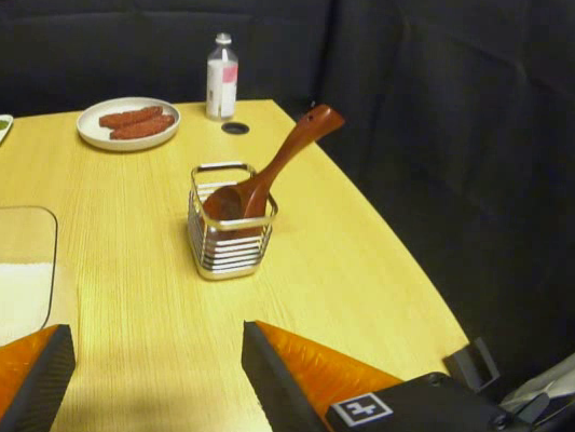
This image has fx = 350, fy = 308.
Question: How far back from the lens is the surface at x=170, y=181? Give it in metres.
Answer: 0.499 m

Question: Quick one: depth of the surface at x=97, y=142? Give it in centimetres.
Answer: 52.4 cm

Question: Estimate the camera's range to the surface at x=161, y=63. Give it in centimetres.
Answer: 75.8 cm

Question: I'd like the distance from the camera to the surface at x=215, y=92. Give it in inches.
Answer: 25.6 in

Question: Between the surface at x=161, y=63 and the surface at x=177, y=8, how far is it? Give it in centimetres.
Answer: 17.3 cm

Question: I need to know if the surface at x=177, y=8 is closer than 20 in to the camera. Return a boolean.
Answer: false

